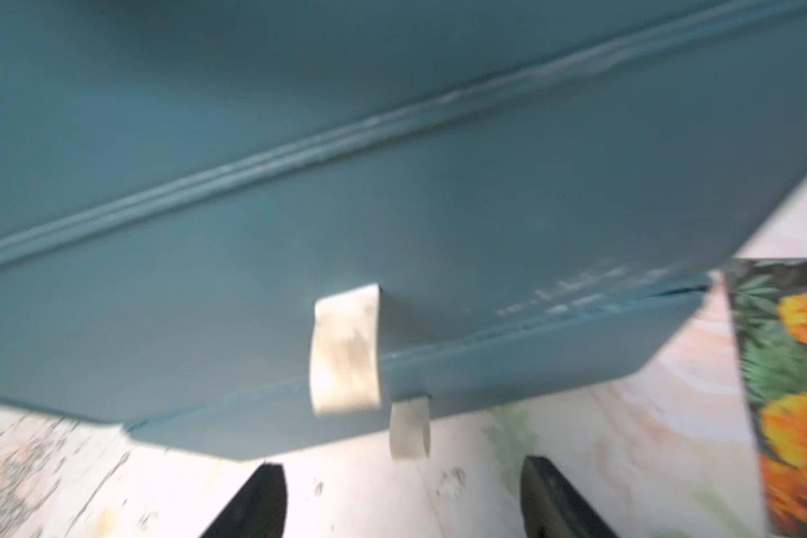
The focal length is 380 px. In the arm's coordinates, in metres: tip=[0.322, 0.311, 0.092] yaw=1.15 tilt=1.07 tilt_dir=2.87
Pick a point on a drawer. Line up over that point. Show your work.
Drawer: at (520, 382)
Going straight down, the gripper lands at: (440, 497)
Offset right in the image ≈ 0.037 m
Offset up in the image ≈ 0.033 m
Image right, in the arm's axes = (cos(yaw), sin(yaw)) = (cos(1.15), sin(1.15)) = (0.408, 0.913)
Image up, in the arm's axes = (-sin(yaw), cos(yaw)) = (-0.913, 0.408)
Move = offset right × image right + offset up × image up = 0.037 × (0.408, 0.913) + 0.033 × (-0.913, 0.408) = (-0.015, 0.047) m
Target = tip + move = (0.322, 0.311) + (-0.015, 0.047) = (0.307, 0.358) m
Length of the move = √((-0.015)² + 0.047²) = 0.049 m
Lined up before moving (within 0.02 m)? 0.049 ≥ 0.02, so no
